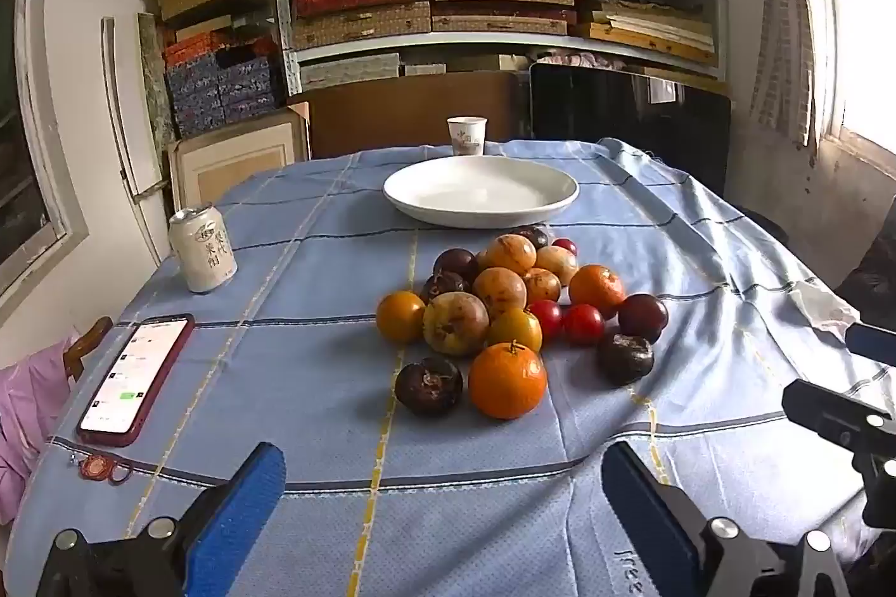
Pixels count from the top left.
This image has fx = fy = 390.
need width of the big orange at 505,374
about 44 mm
Is the width of the wrinkled dark fruit at 428,389 above 70 mm? (yes/no)
no
camera to the paper cup distance pls
about 626 mm
Depth of the wrinkled dark fruit at 428,389 from the viewer?
about 227 mm
From the phone at 125,394, how far is the paper cup at 467,131?
about 645 mm
